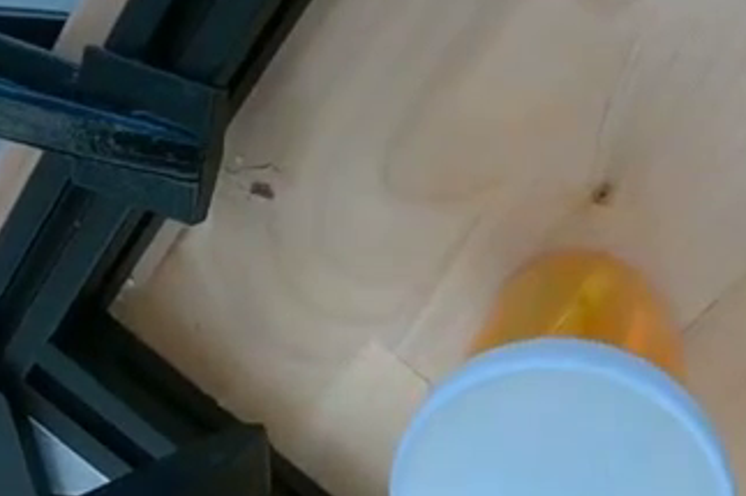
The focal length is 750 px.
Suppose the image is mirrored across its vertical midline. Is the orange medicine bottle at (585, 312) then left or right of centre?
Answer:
left
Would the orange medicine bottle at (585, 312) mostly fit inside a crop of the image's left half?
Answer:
no
